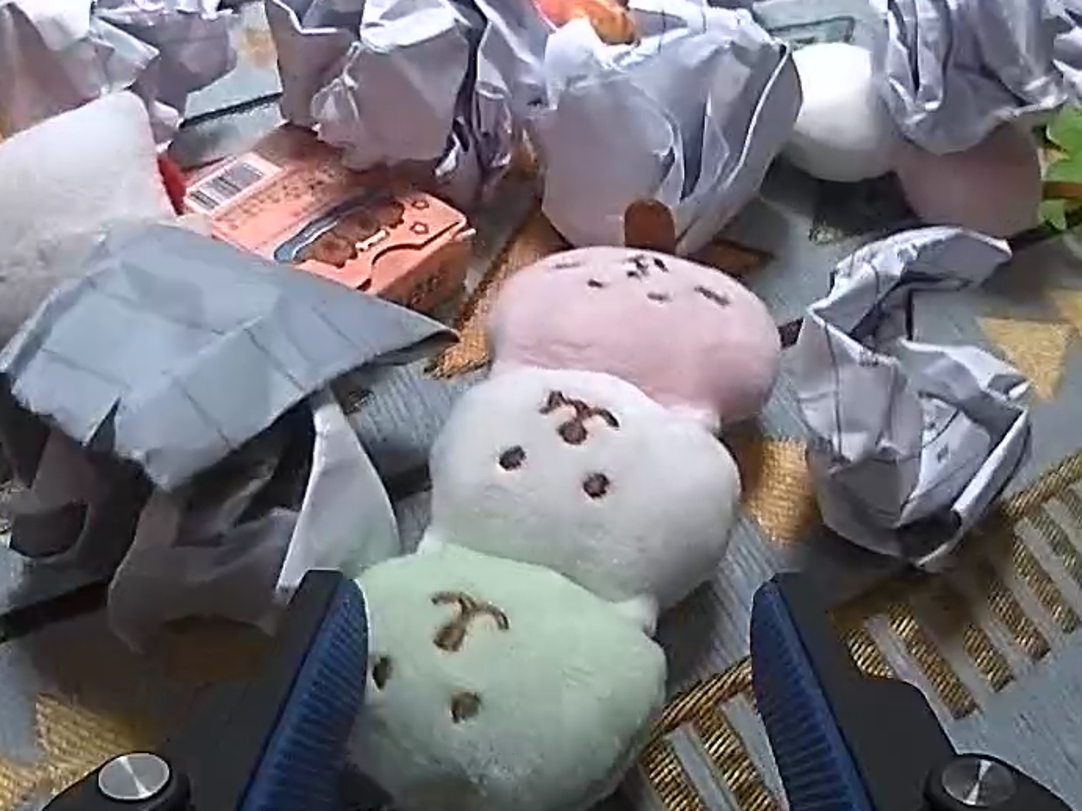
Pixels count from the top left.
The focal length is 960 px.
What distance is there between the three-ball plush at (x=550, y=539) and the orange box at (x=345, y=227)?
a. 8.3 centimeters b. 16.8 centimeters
a
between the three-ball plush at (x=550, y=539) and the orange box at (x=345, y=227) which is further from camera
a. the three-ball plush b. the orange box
b
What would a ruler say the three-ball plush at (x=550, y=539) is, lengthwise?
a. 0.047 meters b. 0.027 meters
a
